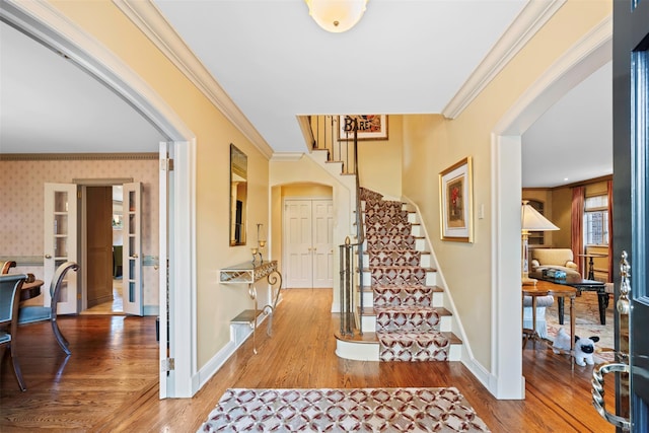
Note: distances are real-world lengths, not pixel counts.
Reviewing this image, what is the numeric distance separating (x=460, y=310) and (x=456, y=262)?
483 mm

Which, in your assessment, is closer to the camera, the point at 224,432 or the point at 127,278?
the point at 224,432

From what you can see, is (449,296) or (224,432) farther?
(449,296)

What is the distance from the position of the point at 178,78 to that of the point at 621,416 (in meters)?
2.84

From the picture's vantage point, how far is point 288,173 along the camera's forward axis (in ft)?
17.5

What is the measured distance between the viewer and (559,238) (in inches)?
359

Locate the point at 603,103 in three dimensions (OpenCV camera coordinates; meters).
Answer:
(2.88, -1.16, 3.24)

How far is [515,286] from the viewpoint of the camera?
236 cm

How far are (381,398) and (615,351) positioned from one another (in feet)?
6.30

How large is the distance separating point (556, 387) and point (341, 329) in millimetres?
1914

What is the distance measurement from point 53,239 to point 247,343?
3646mm

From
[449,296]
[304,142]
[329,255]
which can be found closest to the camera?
[449,296]

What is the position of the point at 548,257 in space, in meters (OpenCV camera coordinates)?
(5.50, 1.00, 7.73)

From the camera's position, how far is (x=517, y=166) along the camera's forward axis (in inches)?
93.0

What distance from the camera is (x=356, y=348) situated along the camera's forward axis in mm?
3123

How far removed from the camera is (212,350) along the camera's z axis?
9.40ft

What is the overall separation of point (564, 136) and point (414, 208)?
2.26m

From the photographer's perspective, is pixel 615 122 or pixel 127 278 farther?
pixel 127 278

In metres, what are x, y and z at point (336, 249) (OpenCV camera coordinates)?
(0.19, 0.55, 5.16)

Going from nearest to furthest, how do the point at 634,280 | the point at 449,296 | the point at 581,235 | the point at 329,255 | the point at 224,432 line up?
the point at 634,280 → the point at 224,432 → the point at 449,296 → the point at 329,255 → the point at 581,235

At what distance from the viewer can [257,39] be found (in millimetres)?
2020

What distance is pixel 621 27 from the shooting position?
754 millimetres

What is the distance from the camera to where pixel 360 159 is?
6.19m
